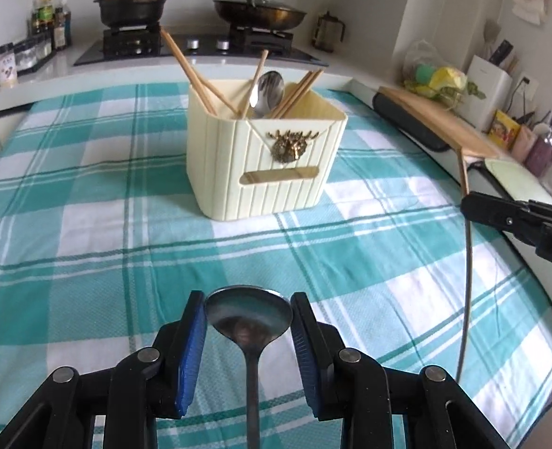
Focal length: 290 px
**Can you estimate how far the surface at column 145, row 336 is from the surface at column 16, row 368, in centimetres? Digits only.**
13.0

**Of the surface at column 342, row 278 and the surface at column 16, row 368, which sits deeper in the scene?**
surface at column 342, row 278

**Compared with the surface at column 380, row 156, is the surface at column 145, row 336 closer to the camera?**
yes

**depth from camera for the surface at column 336, row 239
Use centimetres. Digits only.**
34.9

**Is the surface at column 222, row 362 less than 9.9 cm out from the lens?**
no

**the camera and the surface at column 153, row 300 less than 30 cm apart?**
yes

